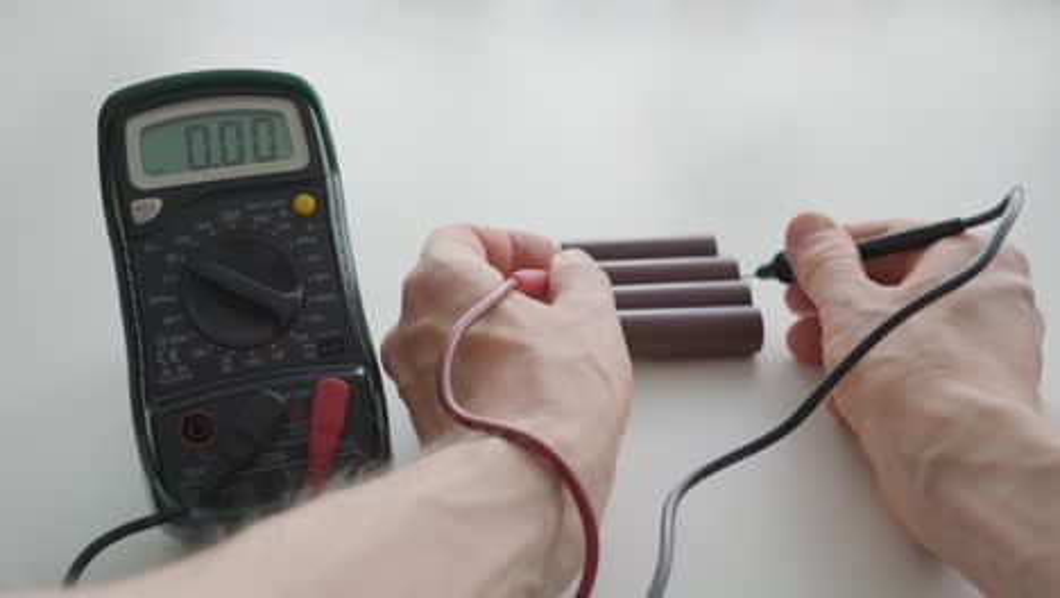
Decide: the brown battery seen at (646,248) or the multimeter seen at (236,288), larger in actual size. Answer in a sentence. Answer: The multimeter is the larger one.
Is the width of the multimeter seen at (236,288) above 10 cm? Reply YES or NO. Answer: NO
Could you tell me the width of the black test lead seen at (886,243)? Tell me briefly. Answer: Looks like 0.9 cm.
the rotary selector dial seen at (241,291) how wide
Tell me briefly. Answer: 4.4 cm, roughly.
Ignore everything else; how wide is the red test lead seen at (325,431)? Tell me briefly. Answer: Maybe 1.0 cm.
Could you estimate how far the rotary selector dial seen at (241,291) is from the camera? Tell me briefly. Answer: Approximately 55.8 cm.
